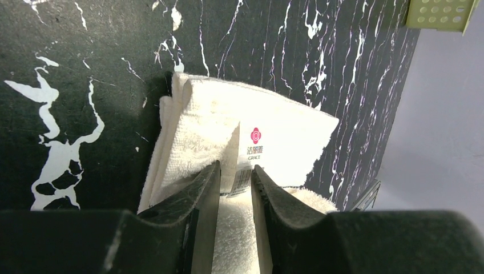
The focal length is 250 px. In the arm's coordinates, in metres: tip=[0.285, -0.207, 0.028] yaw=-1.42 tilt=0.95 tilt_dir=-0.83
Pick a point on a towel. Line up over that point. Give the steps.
Towel: at (212, 104)
Spot straight below the gripper: (234, 170)
Error right in the picture ≈ -0.017 m
Error up in the picture ≈ 0.044 m
Picture right, in the arm's axes = (cos(yaw), sin(yaw)) = (cos(-1.42), sin(-1.42)) = (0.150, -0.989)
Picture up, in the arm's axes = (-sin(yaw), cos(yaw)) = (0.989, 0.150)
Move = error right · picture right + error up · picture up = -0.017 · (0.150, -0.989) + 0.044 · (0.989, 0.150) = (0.041, 0.023) m
Target = tip + move = (0.285, -0.207) + (0.041, 0.023) = (0.326, -0.184) m
Length of the move = √(0.041² + 0.023²) = 0.047 m
Lined up to begin with (within 0.02 m)? 0.047 ≥ 0.02, so no
